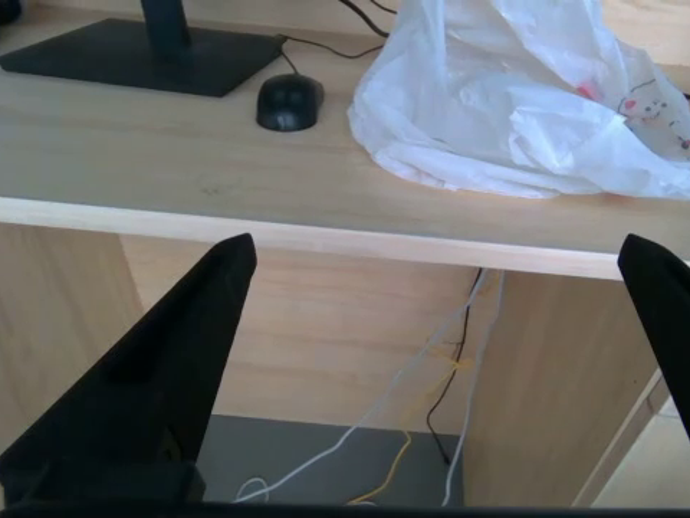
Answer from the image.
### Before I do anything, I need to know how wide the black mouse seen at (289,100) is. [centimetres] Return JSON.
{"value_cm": 4.6}

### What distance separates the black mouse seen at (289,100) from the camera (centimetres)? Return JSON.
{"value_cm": 37.1}

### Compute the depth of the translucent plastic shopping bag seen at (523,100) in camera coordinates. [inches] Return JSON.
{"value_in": 9.6}

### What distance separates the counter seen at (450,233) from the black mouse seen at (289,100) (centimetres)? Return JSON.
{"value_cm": 19.5}

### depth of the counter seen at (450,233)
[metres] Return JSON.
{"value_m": 0.267}

